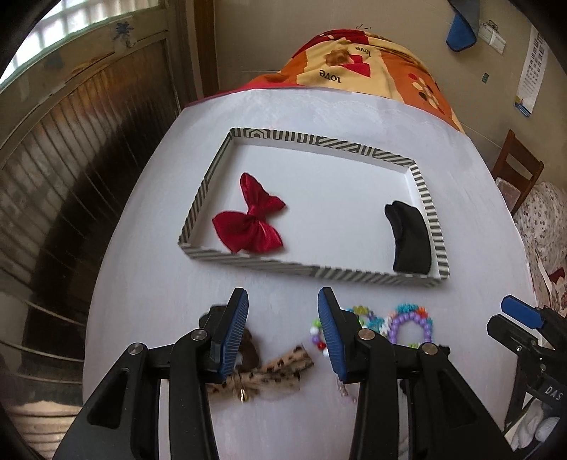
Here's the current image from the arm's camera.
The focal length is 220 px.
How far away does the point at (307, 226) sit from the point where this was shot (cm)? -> 27.9 cm, roughly.
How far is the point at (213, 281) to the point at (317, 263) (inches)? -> I'd say 4.8 in.
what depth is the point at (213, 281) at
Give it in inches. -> The point at (213, 281) sits about 9.2 in away.
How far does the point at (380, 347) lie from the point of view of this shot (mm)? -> The point at (380, 347) sits about 67 mm away.
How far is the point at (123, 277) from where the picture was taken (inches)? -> Around 8.8 in.
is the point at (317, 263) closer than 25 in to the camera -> Yes.
